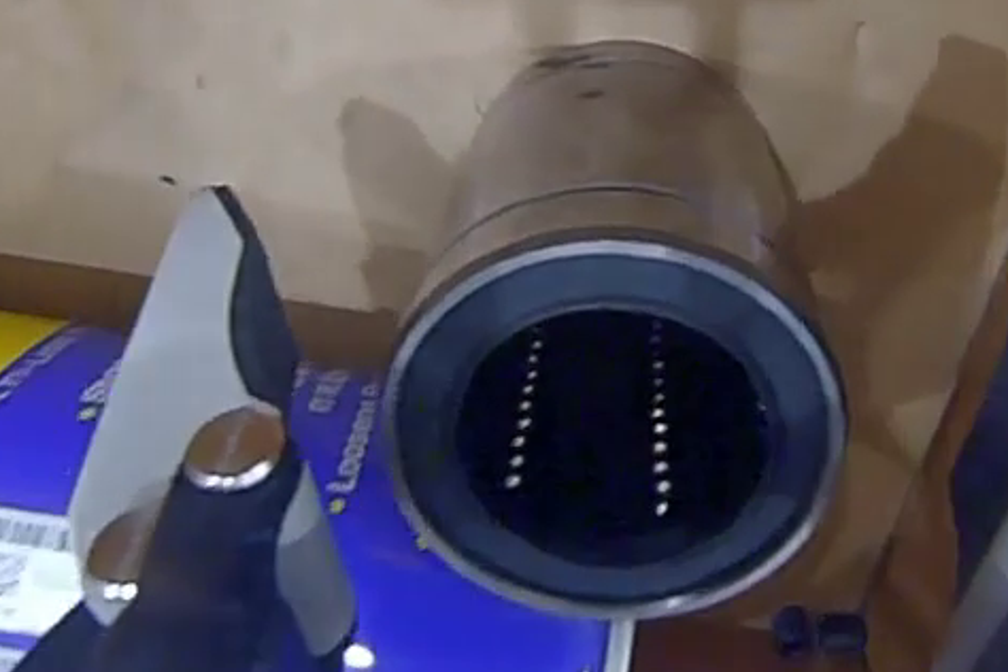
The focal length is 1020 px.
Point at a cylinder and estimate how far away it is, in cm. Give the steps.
Pixel: (641, 283)
Opposite edges: (402, 330), (817, 330)
Apparent size = 817 − 402 = 415 px
True size ≈ 4.7 cm
Distance = focal length × true size ÷ apparent size = 1020 × 4.7 ÷ 415 = 11.6 cm
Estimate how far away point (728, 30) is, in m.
0.162
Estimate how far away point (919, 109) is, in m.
0.165
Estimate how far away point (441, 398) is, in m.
0.118
